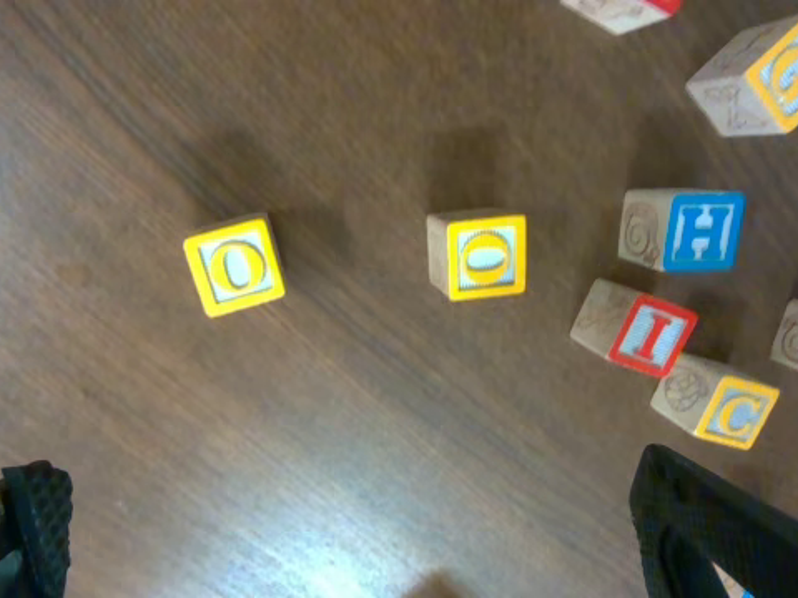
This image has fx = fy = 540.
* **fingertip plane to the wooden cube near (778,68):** 14.1 centimetres
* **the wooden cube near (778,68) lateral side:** right
